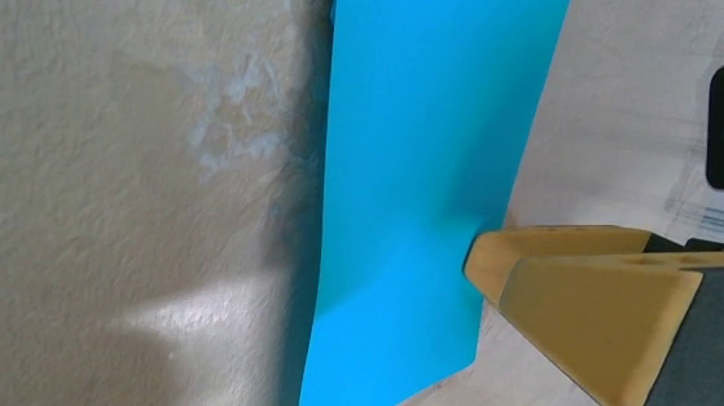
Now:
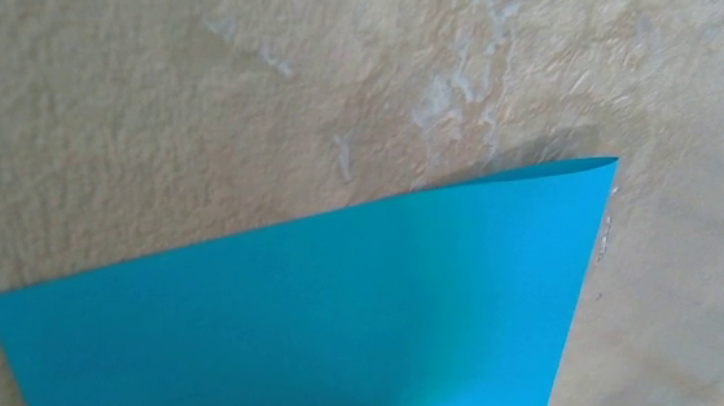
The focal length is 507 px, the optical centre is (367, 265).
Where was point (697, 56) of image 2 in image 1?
out of view
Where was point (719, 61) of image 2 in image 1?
out of view
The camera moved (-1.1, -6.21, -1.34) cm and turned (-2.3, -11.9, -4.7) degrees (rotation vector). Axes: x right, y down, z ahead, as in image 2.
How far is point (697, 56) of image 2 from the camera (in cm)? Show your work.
Match in image 1: out of view, so can't triangulate
Depth ≈ 10.5 cm
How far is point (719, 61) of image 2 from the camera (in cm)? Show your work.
Match in image 1: out of view, so can't triangulate
Depth ≈ 11.1 cm
